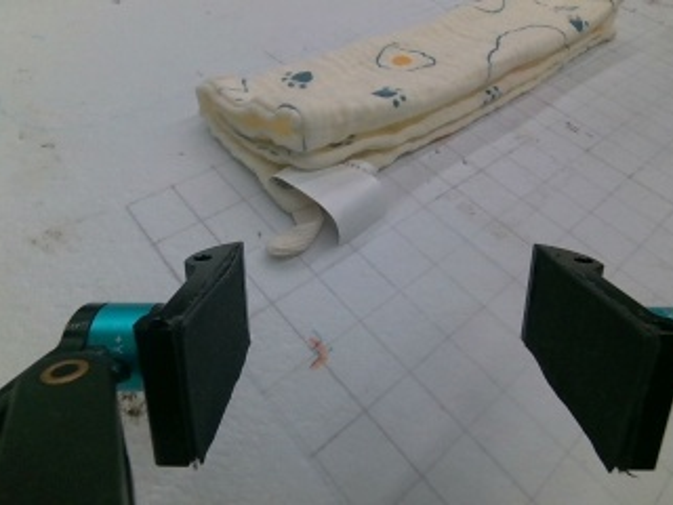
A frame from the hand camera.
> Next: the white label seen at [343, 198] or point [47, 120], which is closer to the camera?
Pretty sure it's the white label seen at [343, 198].
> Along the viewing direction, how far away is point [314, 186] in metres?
Approximately 0.175 m.
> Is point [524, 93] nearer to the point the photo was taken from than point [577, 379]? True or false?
false
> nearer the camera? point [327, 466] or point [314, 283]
Point [327, 466] is closer to the camera.
